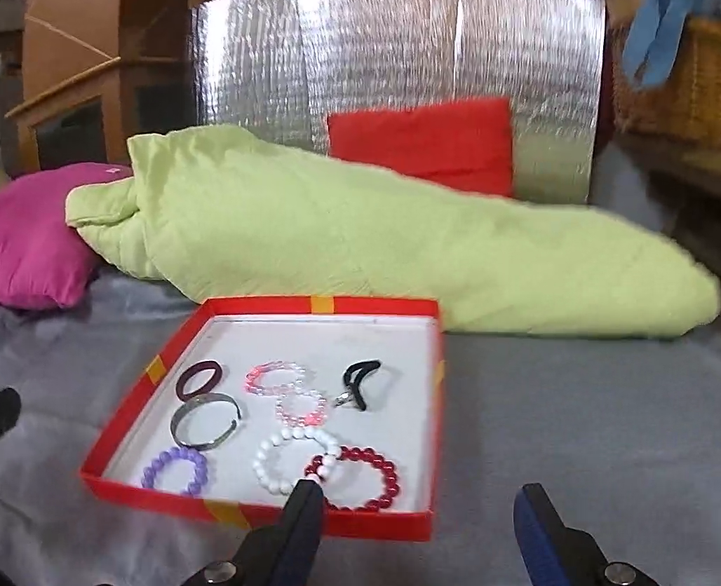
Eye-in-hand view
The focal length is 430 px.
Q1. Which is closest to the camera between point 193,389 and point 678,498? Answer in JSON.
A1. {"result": "point 678,498"}

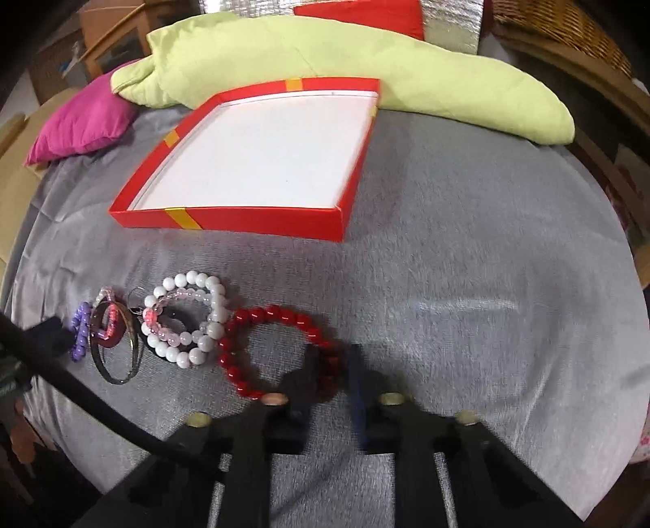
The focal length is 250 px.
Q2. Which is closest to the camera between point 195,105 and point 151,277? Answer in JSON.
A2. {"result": "point 151,277"}

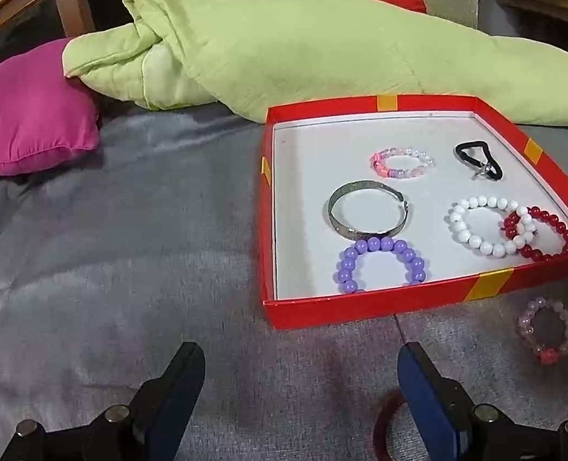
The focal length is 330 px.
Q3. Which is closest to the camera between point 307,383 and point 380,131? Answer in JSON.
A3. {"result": "point 307,383"}

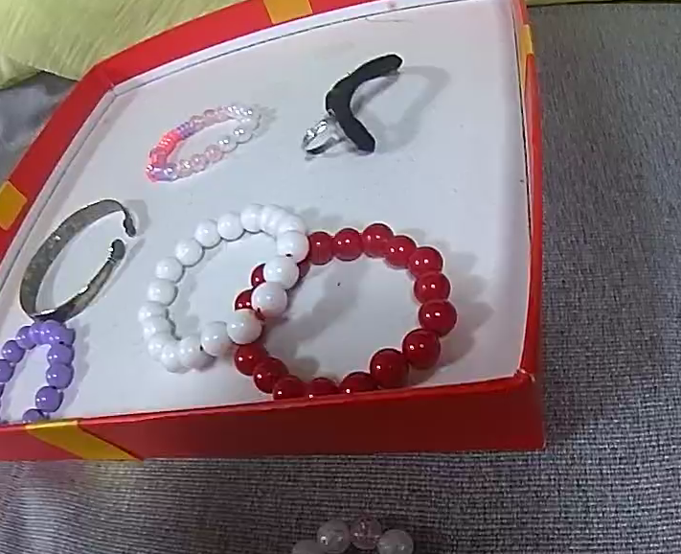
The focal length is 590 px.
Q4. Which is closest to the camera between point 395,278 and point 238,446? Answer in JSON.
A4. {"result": "point 238,446"}

